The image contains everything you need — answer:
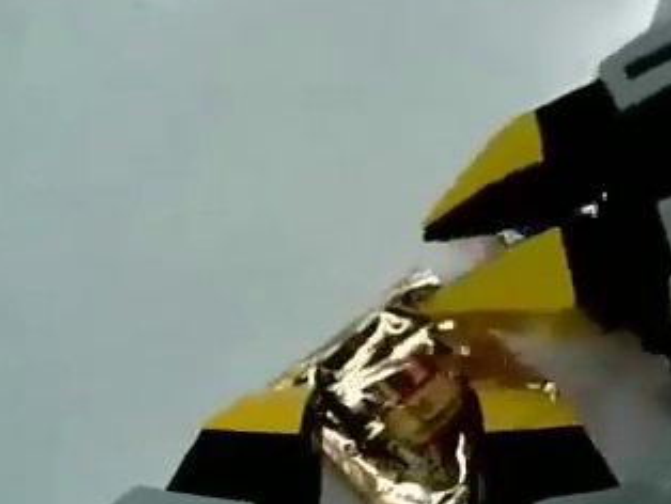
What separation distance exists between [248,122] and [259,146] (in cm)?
2.0

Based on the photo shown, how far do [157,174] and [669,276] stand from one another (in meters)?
0.199

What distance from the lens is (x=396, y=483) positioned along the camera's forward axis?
11.4 centimetres

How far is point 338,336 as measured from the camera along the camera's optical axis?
0.469ft

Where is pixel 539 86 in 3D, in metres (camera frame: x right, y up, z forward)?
(0.109, 0.087, 0.213)

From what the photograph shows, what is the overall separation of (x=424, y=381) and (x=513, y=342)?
1.30 inches

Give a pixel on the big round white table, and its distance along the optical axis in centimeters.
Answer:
[184, 142], 20.8 centimeters

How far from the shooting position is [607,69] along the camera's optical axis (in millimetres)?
101

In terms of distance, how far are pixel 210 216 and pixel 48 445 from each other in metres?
0.112

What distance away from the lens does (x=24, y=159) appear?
0.216 metres

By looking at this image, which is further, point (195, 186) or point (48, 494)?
point (195, 186)

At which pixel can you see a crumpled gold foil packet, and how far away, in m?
(396, 423), 0.123 m

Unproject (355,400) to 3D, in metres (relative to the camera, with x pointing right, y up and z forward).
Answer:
(0.005, -0.044, 0.129)

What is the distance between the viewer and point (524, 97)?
208mm

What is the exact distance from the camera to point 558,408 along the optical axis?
3.39 inches

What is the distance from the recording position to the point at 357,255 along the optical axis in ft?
0.532

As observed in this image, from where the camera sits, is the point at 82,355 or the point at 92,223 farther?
the point at 92,223

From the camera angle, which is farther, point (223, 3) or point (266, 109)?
point (223, 3)

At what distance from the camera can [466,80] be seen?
0.220 meters
